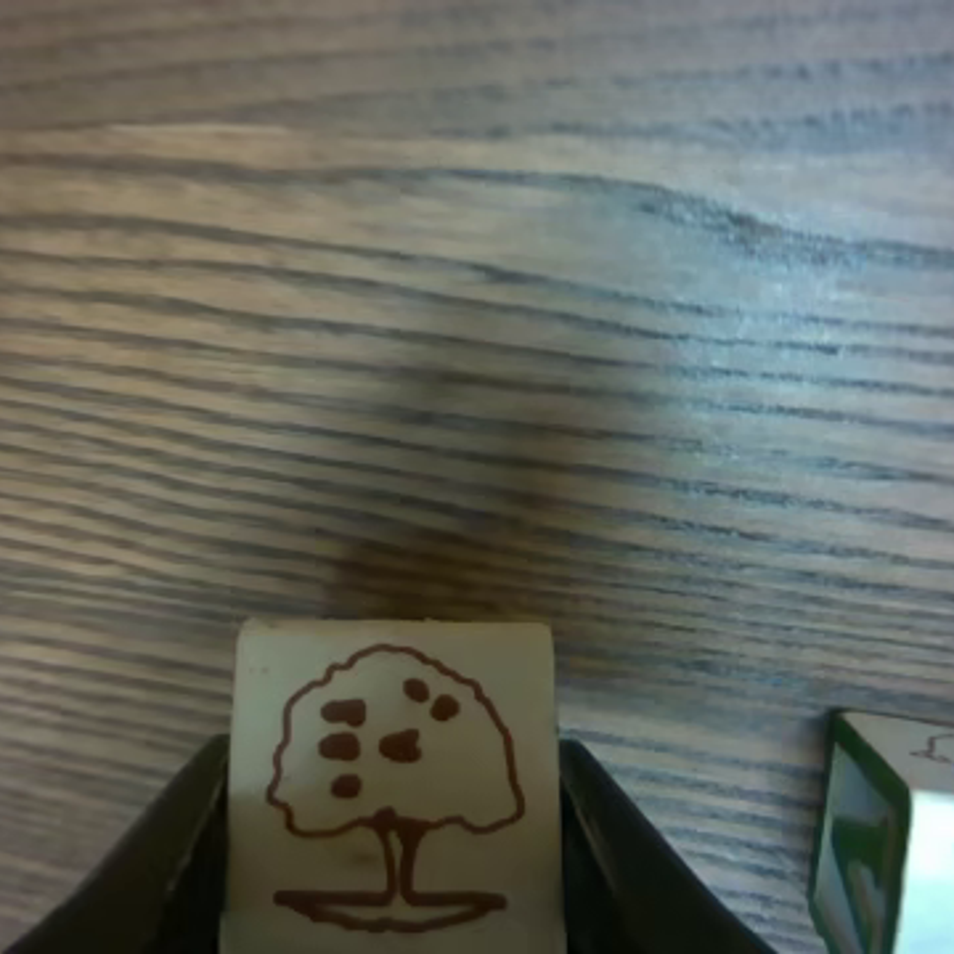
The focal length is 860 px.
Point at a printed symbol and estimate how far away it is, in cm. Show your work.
Pixel: (390, 700)
Edges: (268, 788), (520, 788)
Span in the image = 520 - 268 = 252 px
Physical span: about 2.4 cm
Depth = focal length * physical span / span in the image = 860 * 2.4 / 252 = 8.2 cm
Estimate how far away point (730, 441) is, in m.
0.121
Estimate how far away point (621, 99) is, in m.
0.122
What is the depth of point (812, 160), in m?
0.118
